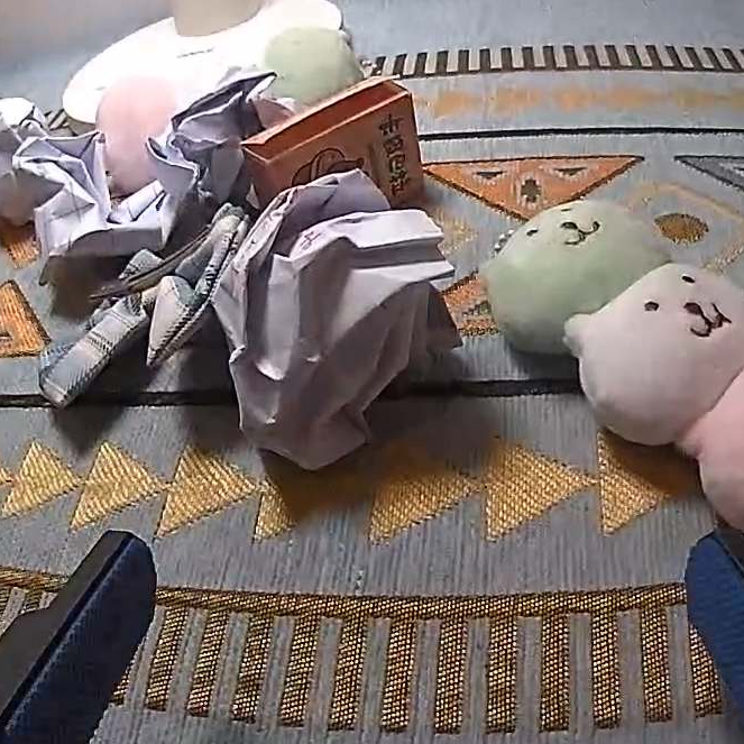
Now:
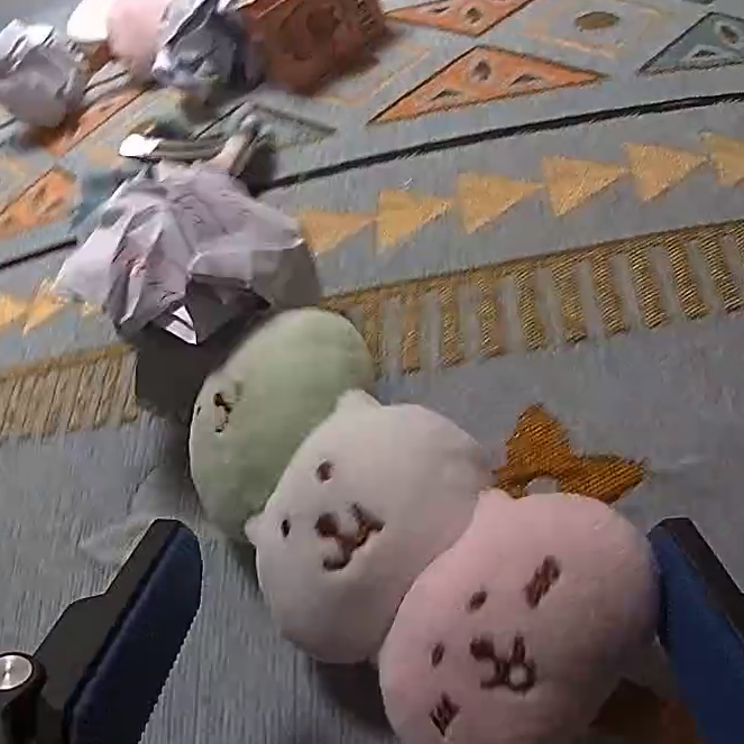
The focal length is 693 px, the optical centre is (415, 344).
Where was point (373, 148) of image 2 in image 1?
hidden
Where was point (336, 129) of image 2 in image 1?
hidden
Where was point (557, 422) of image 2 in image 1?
out of view
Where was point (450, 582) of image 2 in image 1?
out of view
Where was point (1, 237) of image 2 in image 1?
out of view
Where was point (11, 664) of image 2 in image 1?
on the gripper
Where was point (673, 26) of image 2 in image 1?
out of view
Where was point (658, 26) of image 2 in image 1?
out of view
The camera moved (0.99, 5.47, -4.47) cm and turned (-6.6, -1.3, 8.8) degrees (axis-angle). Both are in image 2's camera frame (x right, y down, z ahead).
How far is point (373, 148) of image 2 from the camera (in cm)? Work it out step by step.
In image 1: hidden, so can't triangulate
Depth ≈ 23.0 cm
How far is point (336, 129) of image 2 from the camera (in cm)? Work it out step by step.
In image 1: hidden, so can't triangulate
Depth ≈ 24.3 cm
